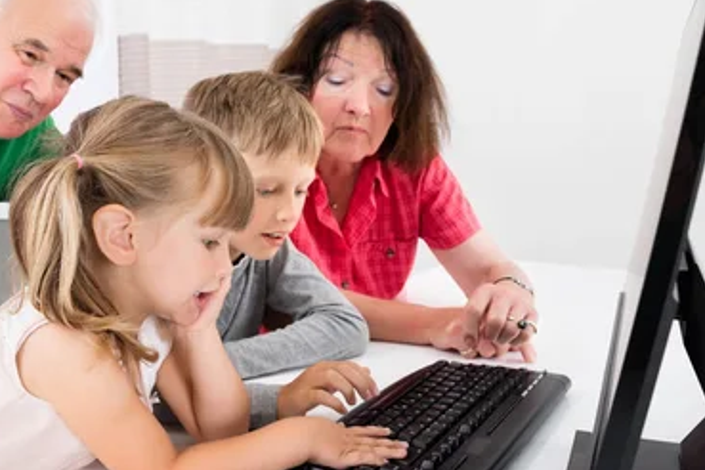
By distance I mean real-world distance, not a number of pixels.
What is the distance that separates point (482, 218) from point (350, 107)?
59.0 inches

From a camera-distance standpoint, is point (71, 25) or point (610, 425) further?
point (71, 25)

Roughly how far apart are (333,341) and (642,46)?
6.19ft

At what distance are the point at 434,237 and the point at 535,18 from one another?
1.34 m

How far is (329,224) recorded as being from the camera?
5.17 feet

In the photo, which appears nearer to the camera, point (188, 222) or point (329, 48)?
point (188, 222)

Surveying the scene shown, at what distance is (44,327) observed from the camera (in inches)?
27.6

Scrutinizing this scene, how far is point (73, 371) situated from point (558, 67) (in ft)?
7.43

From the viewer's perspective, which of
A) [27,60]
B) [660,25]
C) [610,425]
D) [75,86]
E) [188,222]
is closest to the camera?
[610,425]

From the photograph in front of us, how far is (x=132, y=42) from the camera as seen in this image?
2117 millimetres

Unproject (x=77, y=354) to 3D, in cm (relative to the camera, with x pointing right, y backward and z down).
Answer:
(-21, -69, 9)

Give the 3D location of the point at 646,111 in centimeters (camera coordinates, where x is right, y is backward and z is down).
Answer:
(83, -265, -35)

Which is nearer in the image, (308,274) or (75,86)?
(308,274)

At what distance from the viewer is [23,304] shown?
2.47 feet

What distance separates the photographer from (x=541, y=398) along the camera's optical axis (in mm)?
883

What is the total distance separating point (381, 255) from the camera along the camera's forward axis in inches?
64.6

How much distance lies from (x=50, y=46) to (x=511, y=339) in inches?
27.1

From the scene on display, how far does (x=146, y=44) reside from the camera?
213cm

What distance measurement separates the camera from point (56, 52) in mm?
1162

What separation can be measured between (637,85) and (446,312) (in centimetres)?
168

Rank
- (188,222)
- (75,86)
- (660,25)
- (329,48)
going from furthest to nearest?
(660,25)
(75,86)
(329,48)
(188,222)

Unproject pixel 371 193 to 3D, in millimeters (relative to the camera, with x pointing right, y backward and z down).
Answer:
(33, -1608, -72)

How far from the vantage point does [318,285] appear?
117 cm
